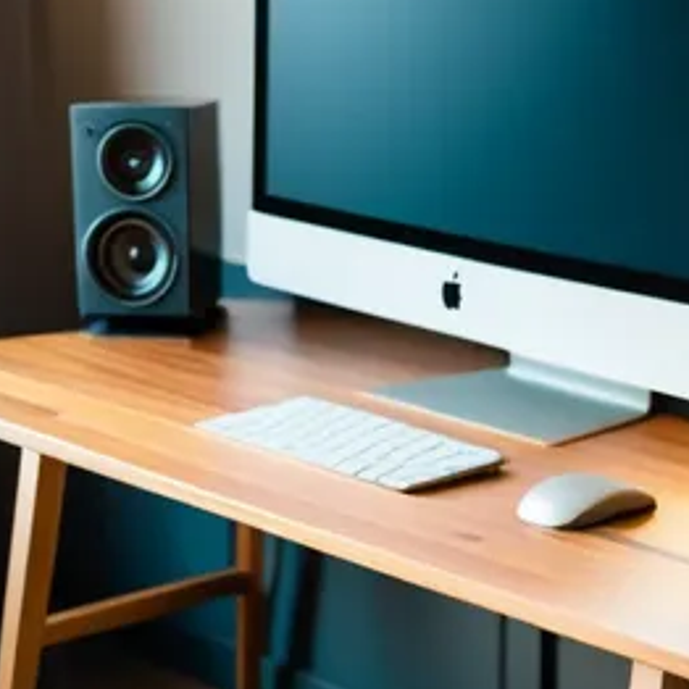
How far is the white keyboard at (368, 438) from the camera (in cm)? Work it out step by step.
Edges: (199, 426), (501, 466)
True size ≈ 29.3 cm
Size in pixels = √((501 − 199)² + (466 − 426)²) = 305 px
Focal length ≈ 2000 px
Distance from the camera = focal length × true size ÷ size in pixels = 2000 × 29.3 ÷ 305 = 192.1 cm
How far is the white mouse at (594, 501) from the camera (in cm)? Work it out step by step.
Edges: (518, 502), (655, 501)
True size ≈ 11.7 cm
Size in pixels = √((655 − 518)² + (502 − 501)²) = 137 px
Distance from the camera = focal length × true size ÷ size in pixels = 2000 × 11.7 ÷ 137 = 170.8 cm
